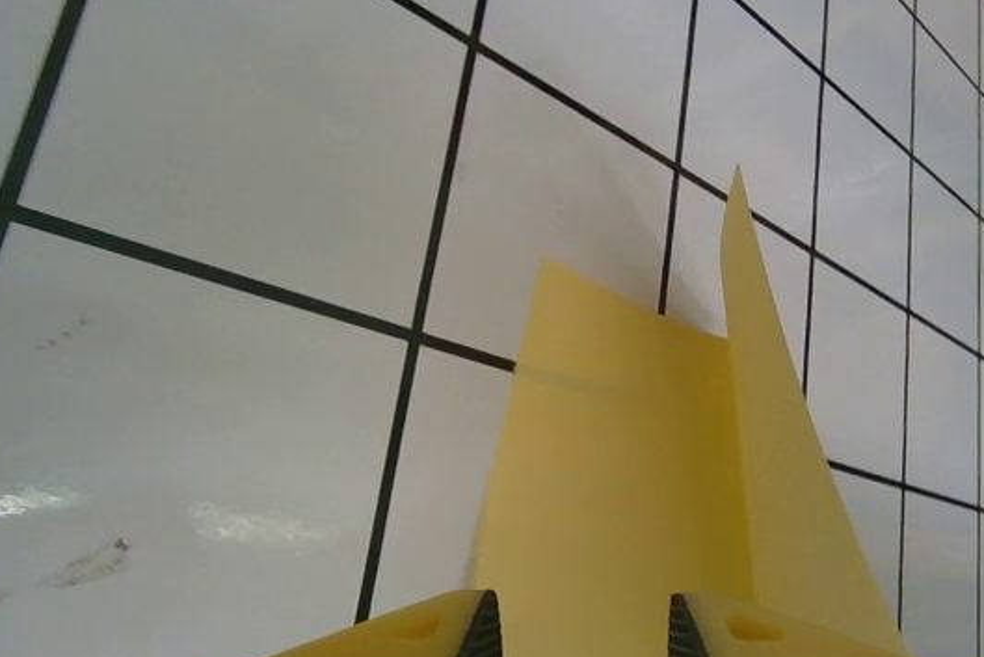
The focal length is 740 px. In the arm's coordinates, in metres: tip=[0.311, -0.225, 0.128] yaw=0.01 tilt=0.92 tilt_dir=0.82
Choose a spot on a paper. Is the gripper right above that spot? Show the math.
Paper: pixel (616, 445)
Where the gripper would land: (260, 550)
Offset right in the picture ~ 0.121 m
Offset up in the picture ~ 0.029 m
Picture right, in the arm's axes = (cos(yaw), sin(yaw)) = (cos(0.01), sin(0.01)) = (1.000, 0.010)
Picture up, in the arm's axes = (-sin(yaw), cos(yaw)) = (-0.010, 1.000)
Move = offset right * picture right + offset up * picture up = 0.121 * (1.000, 0.010) + 0.029 * (-0.010, 1.000) = (0.121, 0.030) m
Target = tip + move = (0.311, -0.225) + (0.121, 0.030) = (0.432, -0.195) m
Length of the move = sqrt(0.121**2 + 0.030**2) = 0.125 m
Lined up (within 0.02 m)? 0.125 >= 0.02, so no
